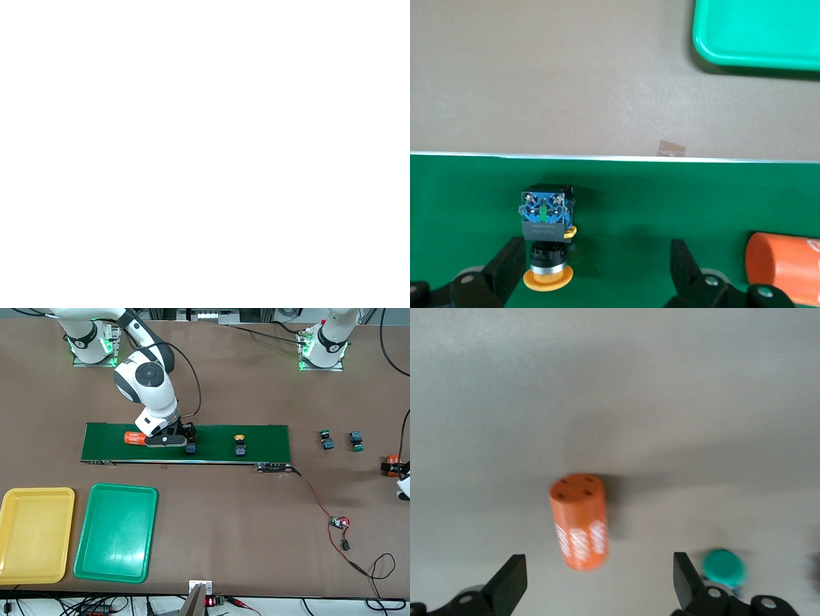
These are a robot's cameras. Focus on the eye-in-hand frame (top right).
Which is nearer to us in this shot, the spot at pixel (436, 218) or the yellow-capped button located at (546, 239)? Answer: the yellow-capped button located at (546, 239)
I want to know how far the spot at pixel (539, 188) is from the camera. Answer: 0.191 m
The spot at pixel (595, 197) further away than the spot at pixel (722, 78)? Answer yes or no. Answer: no
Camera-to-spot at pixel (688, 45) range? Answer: 0.263 m
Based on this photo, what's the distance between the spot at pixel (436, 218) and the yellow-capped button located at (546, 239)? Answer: 0.116 m
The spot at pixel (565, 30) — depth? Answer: 0.273 m
